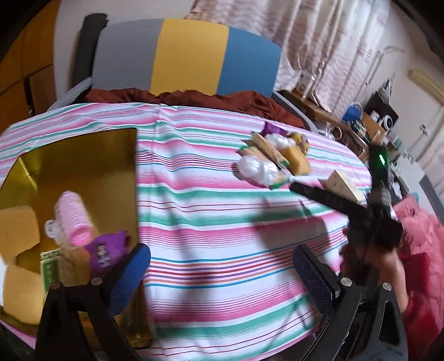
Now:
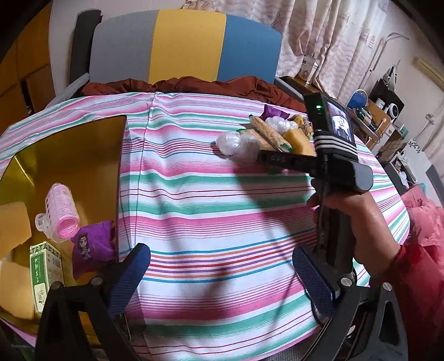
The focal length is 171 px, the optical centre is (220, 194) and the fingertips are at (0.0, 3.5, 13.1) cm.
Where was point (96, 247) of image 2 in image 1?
[116, 256]
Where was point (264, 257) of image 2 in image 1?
[268, 264]
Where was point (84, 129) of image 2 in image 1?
[93, 138]
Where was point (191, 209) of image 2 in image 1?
[201, 221]
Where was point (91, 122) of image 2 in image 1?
[101, 132]
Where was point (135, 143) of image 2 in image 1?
[143, 156]
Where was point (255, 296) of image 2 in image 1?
[261, 299]
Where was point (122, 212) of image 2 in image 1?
[135, 222]
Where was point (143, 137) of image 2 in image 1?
[150, 149]
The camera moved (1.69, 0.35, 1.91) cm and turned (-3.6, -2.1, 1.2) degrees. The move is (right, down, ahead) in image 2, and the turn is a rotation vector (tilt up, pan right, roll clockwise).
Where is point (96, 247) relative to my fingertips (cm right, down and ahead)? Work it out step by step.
In image 1: (116, 256)
Lens distortion: too large to triangulate
Estimated depth ≈ 11.1 cm
Right of the camera ≈ -10.4 cm
Down from the camera ≈ 4.5 cm
Offset = (right, down, depth) - fingertips = (-10.4, 4.5, 11.1) - (0.0, 3.5, 13.1) = (-10.4, 1.0, -2.0) cm
Would closing now pinch that exact spot? no
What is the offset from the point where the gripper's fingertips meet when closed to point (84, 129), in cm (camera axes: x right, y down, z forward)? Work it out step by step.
In image 1: (93, 138)
Lens distortion: too large to triangulate
Estimated depth ≈ 19.0 cm
Right of the camera ≈ -21.5 cm
Down from the camera ≈ -10.2 cm
Offset = (right, down, depth) - fingertips = (-21.5, -10.2, 19.0) - (0.0, 3.5, 13.1) = (-21.5, -13.7, 5.9) cm
Would closing now pinch that exact spot? no
